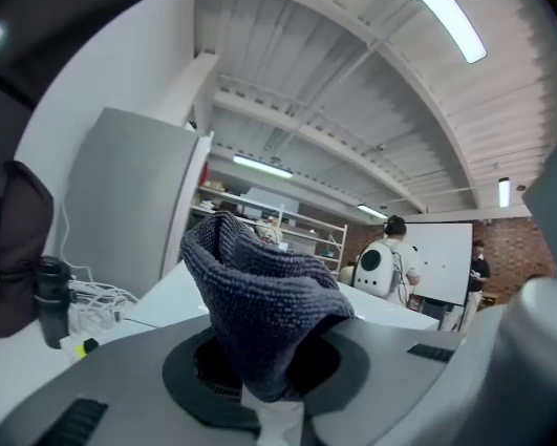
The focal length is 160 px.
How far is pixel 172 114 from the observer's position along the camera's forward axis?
1022 mm

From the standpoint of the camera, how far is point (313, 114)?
79.29 inches

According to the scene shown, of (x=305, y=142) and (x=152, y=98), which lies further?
(x=305, y=142)

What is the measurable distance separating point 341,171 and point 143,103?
3601 millimetres

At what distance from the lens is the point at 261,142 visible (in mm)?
2928

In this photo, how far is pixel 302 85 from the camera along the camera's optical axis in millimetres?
1552

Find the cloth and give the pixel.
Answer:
(259, 289)

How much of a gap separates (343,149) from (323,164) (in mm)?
817

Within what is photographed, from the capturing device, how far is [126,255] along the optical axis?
1.545ft

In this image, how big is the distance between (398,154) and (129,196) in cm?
340.2

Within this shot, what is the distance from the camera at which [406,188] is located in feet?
10.670

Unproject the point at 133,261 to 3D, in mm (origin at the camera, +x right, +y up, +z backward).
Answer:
(-588, -160, -486)

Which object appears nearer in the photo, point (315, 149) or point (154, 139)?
point (154, 139)

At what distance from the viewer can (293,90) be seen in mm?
1650

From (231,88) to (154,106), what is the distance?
1266 millimetres

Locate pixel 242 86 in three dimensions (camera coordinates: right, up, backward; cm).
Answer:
(-42.6, 179.1, -165.9)

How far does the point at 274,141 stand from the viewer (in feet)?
9.267

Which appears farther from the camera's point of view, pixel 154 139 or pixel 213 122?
pixel 213 122
